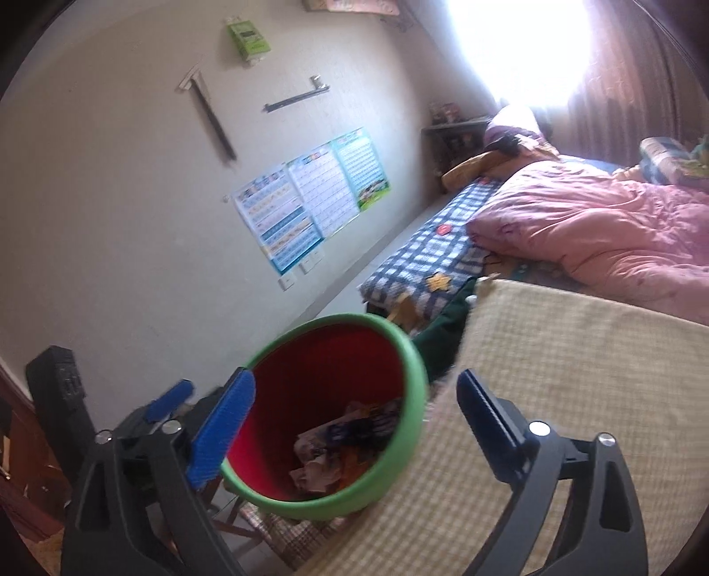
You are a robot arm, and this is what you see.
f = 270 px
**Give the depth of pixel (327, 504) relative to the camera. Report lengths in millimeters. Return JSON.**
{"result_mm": 166}

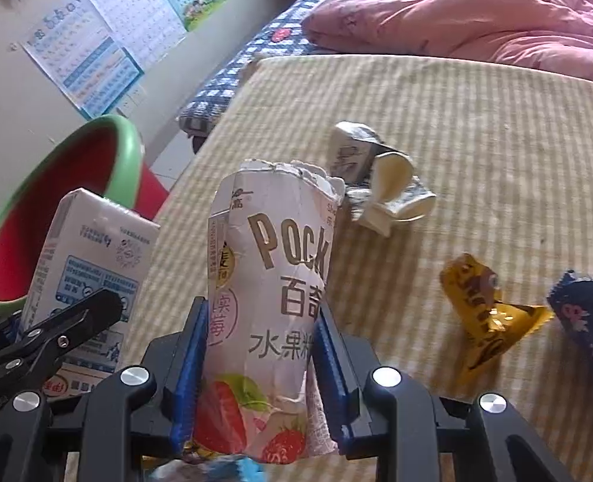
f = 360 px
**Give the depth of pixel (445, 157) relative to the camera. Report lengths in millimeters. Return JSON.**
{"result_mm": 240}

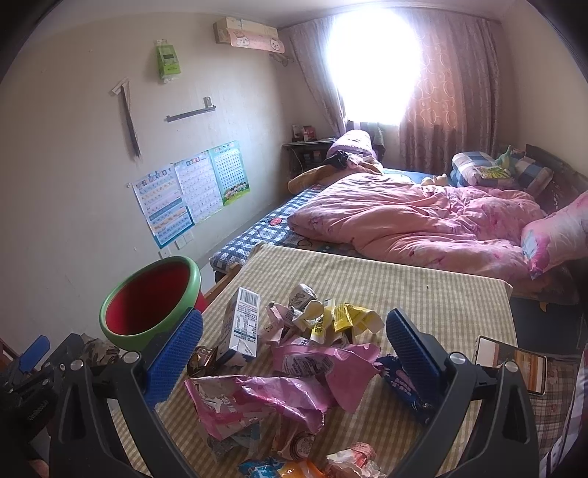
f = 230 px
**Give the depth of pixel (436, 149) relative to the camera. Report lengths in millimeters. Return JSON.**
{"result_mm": 2052}

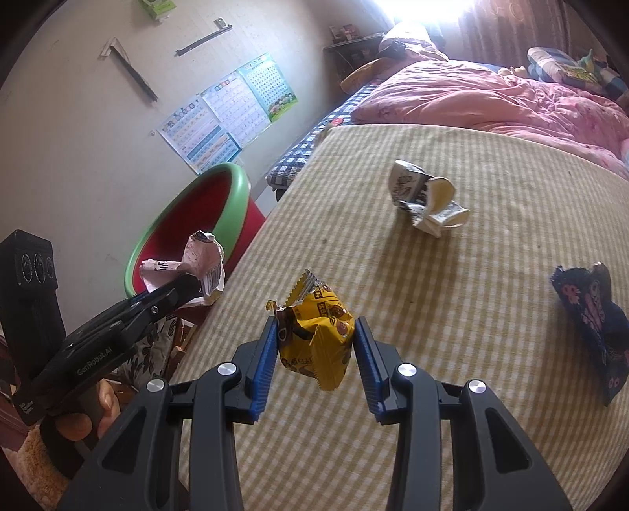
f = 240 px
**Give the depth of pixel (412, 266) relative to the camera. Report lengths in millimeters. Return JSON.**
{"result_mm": 186}

